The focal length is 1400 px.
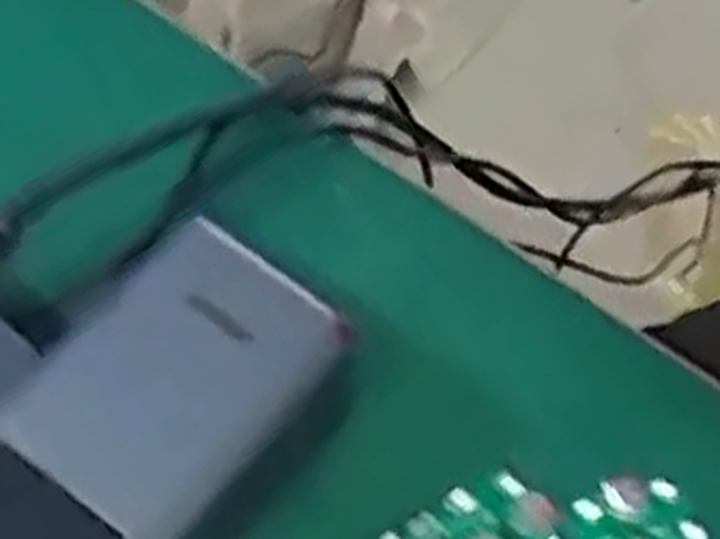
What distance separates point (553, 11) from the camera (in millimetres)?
1296

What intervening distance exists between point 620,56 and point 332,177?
0.886 metres

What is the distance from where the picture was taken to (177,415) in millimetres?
325

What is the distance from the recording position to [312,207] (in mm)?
408

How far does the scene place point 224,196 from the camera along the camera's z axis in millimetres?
402

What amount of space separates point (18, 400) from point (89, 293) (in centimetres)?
6.5

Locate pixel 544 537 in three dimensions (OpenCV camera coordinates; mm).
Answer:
(48, 70, 360)

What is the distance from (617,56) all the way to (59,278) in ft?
3.169

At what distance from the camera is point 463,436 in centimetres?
37.5

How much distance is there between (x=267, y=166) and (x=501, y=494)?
0.118 meters

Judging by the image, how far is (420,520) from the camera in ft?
1.191

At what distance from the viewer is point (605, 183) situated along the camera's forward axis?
1.154 m

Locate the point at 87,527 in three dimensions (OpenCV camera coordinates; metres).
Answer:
(-0.060, 0.057, 0.312)

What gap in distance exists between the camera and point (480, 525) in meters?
0.362

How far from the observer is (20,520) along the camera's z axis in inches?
12.31

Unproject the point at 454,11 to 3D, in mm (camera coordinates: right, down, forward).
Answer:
(87, -235, 1282)
